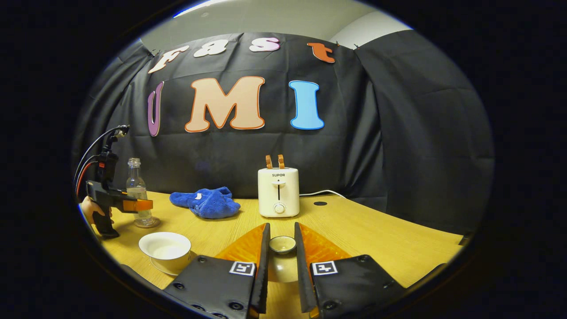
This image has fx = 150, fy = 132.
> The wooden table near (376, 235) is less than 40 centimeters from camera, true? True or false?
True
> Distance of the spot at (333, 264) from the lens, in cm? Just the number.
6.0
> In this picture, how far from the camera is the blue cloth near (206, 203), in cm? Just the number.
39.0
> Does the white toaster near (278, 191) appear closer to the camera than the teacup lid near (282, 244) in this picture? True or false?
False
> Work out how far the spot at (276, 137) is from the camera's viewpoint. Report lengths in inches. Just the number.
25.6
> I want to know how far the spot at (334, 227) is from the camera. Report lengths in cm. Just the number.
32.4
